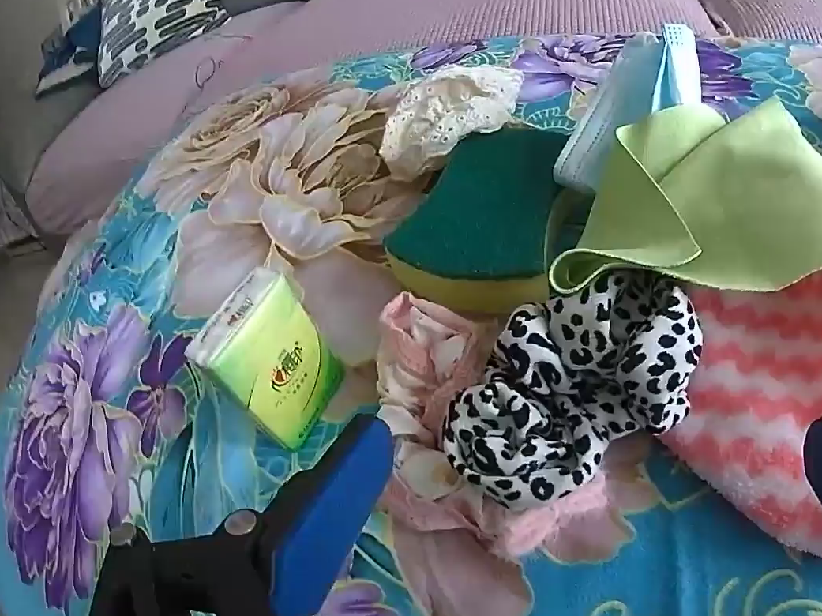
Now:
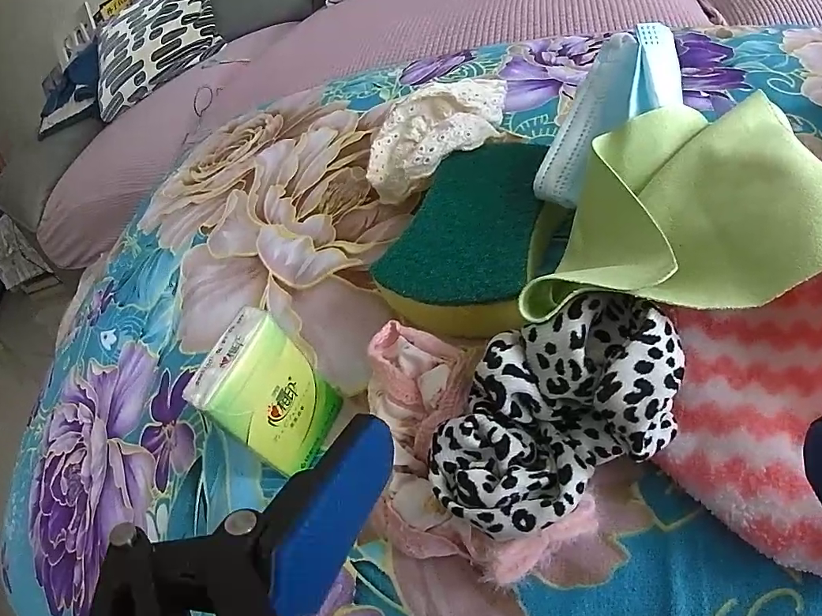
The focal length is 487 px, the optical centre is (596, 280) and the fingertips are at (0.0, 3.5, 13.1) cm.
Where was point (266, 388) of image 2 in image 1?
[273, 350]
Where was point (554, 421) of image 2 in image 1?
[571, 394]
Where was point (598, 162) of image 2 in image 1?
[622, 150]
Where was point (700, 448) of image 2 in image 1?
[707, 428]
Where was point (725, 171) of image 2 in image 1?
[741, 167]
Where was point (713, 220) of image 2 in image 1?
[730, 211]
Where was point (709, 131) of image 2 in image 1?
[727, 130]
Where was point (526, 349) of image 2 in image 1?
[550, 321]
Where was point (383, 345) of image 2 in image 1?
[395, 315]
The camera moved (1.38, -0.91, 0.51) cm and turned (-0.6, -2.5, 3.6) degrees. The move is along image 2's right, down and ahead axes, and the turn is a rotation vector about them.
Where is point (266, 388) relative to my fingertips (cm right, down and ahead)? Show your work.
Match in image 1: (273, 350)
Lens distortion: too large to triangulate
Depth by eye: about 14.9 cm
Right of the camera: about -12.4 cm
Down from the camera: about 4.1 cm
From the fingertips = (right, down, depth) - fingertips = (-12.4, 4.1, 14.9) - (0.0, 3.5, 13.1) = (-12.4, 0.6, 1.8) cm
Between the fingers? no
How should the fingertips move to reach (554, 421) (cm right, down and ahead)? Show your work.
Match in image 1: (571, 394)
Lens distortion: small
With the camera's turn undone = (571, 394) rotated by (0.6, 2.5, -3.6) degrees = (599, 389)
Disparity in x = 599 - 554 = 45 px
Pixels from centre = 599 - 596 = 3 px
Depth = (focal length * move right - pixels from centre * move ahead) / disparity = (487 * 1.38 - 3 * 0.51) / 45 = (672.06 - 1.53) / 45 = 670.53 / 45 = 14.9 cm
Right of the camera: about -1.3 cm
Down from the camera: about 4.5 cm
From the fingertips = (right, down, depth) - fingertips = (-1.3, 4.5, 14.9) - (0.0, 3.5, 13.1) = (-1.3, 1.0, 1.8) cm
Between the fingers? no
